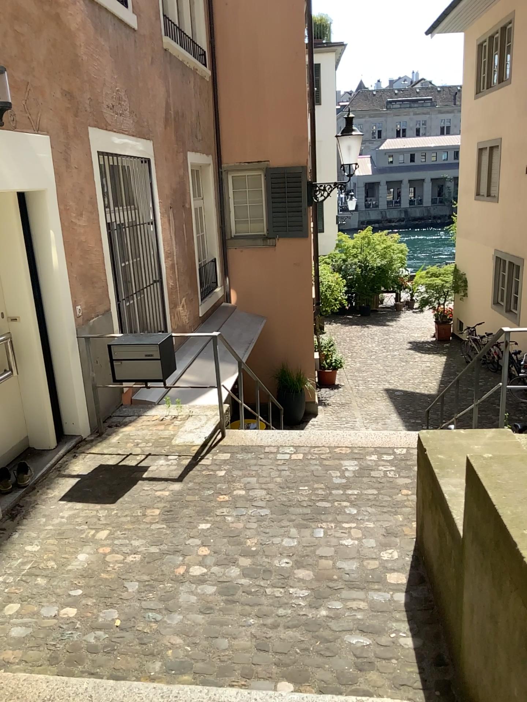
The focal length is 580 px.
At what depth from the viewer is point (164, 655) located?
2.58 meters

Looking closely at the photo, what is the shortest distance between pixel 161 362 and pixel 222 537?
1.58 metres

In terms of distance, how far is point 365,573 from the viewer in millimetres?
3049

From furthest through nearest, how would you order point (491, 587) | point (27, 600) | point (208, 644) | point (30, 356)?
point (30, 356), point (27, 600), point (208, 644), point (491, 587)

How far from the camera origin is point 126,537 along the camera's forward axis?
3482 millimetres

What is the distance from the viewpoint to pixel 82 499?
12.9 ft

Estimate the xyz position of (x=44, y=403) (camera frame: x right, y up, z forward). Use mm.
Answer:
(-1774, -436, 4688)

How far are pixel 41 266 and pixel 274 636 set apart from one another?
311cm

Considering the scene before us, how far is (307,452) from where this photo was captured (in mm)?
4453

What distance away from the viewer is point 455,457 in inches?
99.9

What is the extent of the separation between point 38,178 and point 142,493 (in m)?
2.30

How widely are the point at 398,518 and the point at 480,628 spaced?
1.56 m

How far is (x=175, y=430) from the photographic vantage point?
16.1 feet

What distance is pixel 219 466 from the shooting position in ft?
14.1

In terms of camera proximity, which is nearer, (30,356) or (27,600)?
(27,600)

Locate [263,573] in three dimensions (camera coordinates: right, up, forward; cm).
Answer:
(-1, -119, 309)

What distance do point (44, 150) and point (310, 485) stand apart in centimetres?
295

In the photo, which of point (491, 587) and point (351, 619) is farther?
point (351, 619)

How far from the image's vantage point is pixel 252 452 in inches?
176

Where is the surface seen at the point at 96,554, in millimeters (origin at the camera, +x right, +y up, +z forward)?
(-964, -1174, 3334)

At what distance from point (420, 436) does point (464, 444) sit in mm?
271

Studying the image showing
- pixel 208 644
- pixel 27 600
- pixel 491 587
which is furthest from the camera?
pixel 27 600
